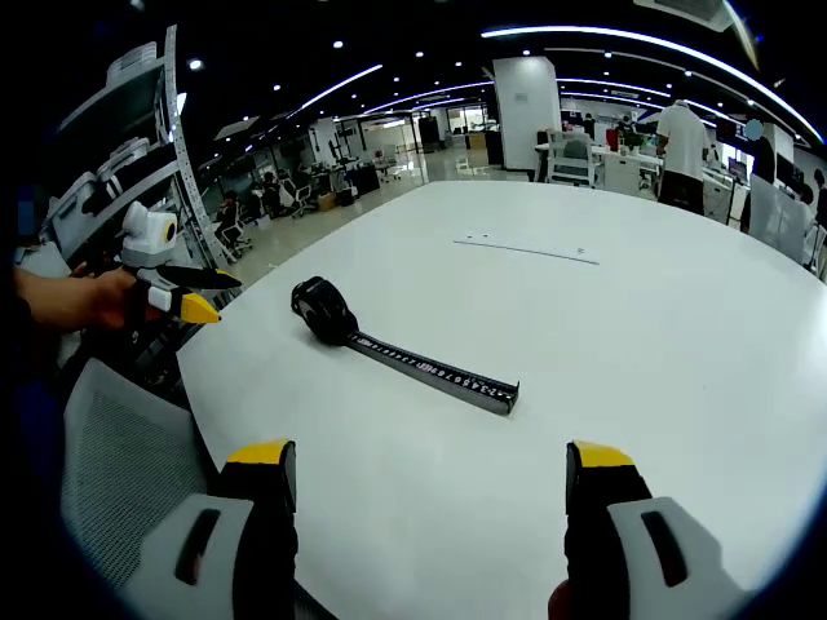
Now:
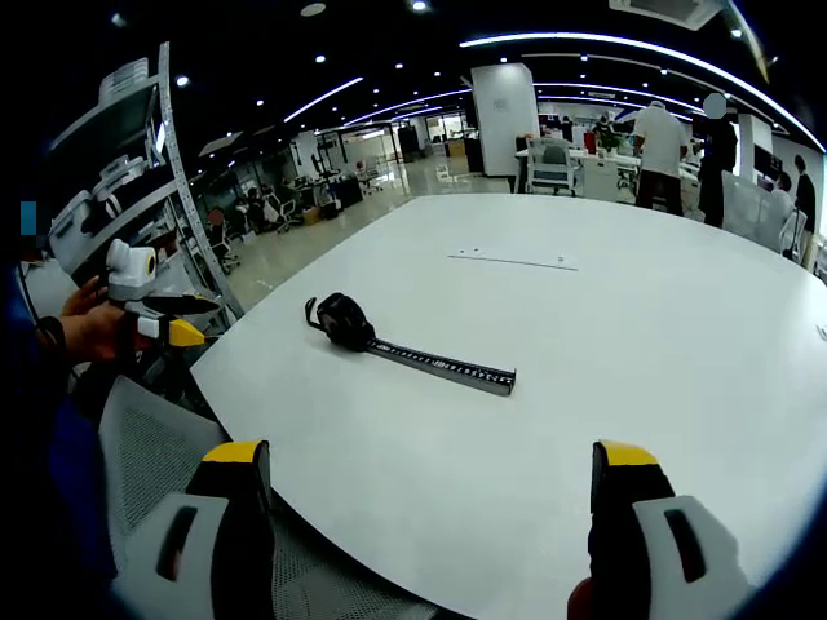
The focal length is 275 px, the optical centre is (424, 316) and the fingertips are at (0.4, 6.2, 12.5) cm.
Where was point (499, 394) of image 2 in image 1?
[497, 412]
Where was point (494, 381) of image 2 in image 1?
[490, 395]
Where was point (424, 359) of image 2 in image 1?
[409, 360]
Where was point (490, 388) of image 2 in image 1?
[486, 403]
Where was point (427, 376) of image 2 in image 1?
[411, 381]
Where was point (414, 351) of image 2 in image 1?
[398, 350]
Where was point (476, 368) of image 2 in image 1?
[469, 377]
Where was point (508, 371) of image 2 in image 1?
[509, 384]
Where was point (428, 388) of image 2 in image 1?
[411, 396]
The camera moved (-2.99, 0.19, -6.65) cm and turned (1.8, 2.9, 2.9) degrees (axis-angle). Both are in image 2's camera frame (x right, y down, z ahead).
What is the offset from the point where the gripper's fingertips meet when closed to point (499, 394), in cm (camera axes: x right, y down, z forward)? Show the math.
In image 1: (497, 412)
Lens distortion: small
With the camera's turn undone = (497, 412) rotated by (-1.8, -2.9, -2.9) degrees = (488, 417)
Shift in y = 417 - 394 = 23 px
Pixels from centre = 417 - 316 = 101 px
Depth = (focal length × move down - pixels from centre × move ahead) / shift = (275 × 0.19 - 101 × (-6.65)) / 23 = (52.25 - (-671.65)) / 23 = 723.9 / 23 = 31.5 cm
Right of the camera ≈ 9.0 cm
Down from the camera ≈ 9.4 cm
From the fingertips = (right, down, depth) - fingertips = (9.0, 9.4, 31.5) - (0.4, 6.2, 12.5) = (8.6, 3.2, 19.0) cm
Would closing now pinch that exact spot? no
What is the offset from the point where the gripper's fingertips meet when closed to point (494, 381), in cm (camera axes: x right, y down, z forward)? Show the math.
In image 1: (490, 395)
Lens distortion: small
With the camera's turn undone = (490, 395) rotated by (-1.8, -2.9, -2.9) degrees = (480, 400)
Shift in y = 400 - 381 = 19 px
Pixels from centre = 400 - 316 = 84 px
Depth = (focal length × move down - pixels from centre × move ahead) / shift = (275 × 0.19 - 84 × (-6.65)) / 19 = (52.25 - (-558.6)) / 19 = 610.85 / 19 = 32.1 cm
Right of the camera ≈ 8.5 cm
Down from the camera ≈ 7.9 cm
From the fingertips = (right, down, depth) - fingertips = (8.5, 7.9, 32.1) - (0.4, 6.2, 12.5) = (8.1, 1.7, 19.6) cm
Would closing now pinch that exact spot? no
